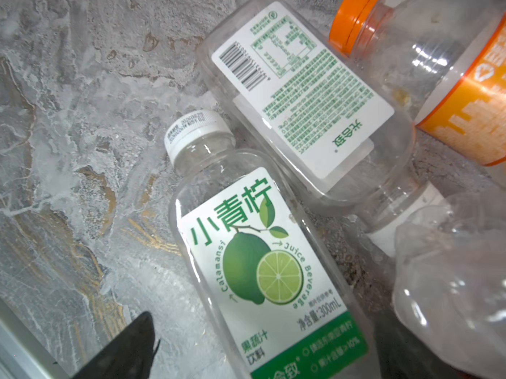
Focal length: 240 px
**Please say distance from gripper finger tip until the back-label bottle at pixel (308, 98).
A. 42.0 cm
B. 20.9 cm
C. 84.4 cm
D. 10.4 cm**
D

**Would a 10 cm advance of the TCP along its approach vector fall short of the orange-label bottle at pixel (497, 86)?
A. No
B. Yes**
A

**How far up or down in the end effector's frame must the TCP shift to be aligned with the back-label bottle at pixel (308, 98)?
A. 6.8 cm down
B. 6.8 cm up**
B

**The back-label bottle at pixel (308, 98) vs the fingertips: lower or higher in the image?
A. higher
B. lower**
A

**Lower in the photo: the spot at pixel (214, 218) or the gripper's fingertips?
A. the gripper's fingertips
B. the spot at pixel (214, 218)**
A

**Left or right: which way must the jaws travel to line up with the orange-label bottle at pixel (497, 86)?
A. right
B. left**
A

